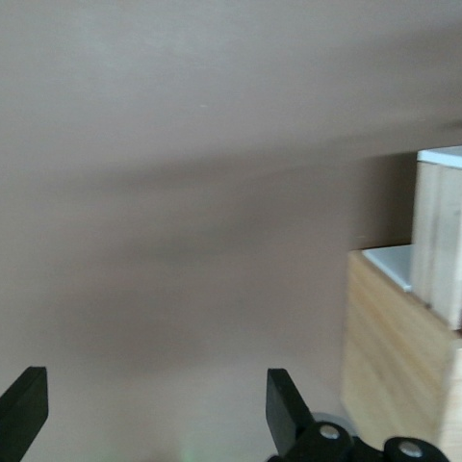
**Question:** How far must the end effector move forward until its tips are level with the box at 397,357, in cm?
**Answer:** 21.9 centimetres.

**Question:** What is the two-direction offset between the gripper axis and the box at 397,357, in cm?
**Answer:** Right 23.6 centimetres; down 8.6 centimetres.

